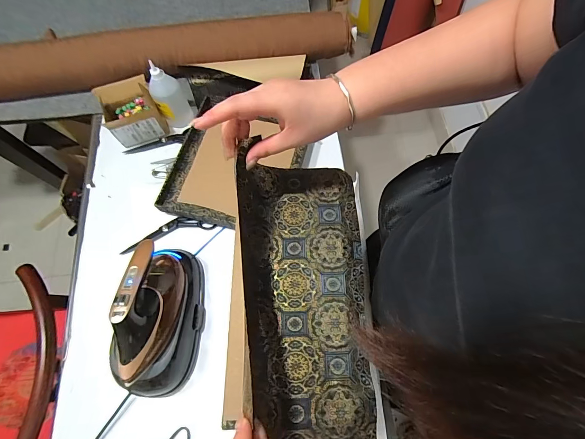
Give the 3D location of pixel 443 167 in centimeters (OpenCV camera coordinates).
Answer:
(23.1, -8.0, 47.7)

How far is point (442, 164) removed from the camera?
48.2 centimetres

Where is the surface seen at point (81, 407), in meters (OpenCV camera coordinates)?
(-0.426, 0.382, 0.671)

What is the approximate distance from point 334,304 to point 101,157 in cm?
80.7

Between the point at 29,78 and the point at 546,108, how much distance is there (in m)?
1.213

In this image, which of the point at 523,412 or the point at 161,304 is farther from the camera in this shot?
the point at 161,304

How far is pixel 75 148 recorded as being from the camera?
1.337m

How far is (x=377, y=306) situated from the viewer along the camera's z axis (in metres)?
0.425

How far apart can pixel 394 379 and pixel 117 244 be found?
2.521 feet

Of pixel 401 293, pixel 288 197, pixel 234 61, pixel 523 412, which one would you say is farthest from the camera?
pixel 234 61

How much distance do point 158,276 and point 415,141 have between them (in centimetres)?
67.8

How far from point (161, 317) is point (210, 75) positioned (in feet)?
2.292

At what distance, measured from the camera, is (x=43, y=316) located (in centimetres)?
75.7

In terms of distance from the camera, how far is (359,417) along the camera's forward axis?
1.150ft

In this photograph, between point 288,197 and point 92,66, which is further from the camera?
point 92,66

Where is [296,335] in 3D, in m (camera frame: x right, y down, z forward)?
(0.006, 0.139, 0.384)

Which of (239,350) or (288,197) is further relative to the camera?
(288,197)

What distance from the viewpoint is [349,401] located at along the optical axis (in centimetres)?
35.5

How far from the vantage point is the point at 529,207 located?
182mm

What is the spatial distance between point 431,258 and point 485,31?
24.5cm

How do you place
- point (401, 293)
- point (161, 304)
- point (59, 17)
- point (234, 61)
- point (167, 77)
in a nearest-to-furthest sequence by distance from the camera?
1. point (401, 293)
2. point (161, 304)
3. point (167, 77)
4. point (234, 61)
5. point (59, 17)

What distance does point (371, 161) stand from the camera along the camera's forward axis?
2.637ft

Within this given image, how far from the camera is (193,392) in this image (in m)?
0.699
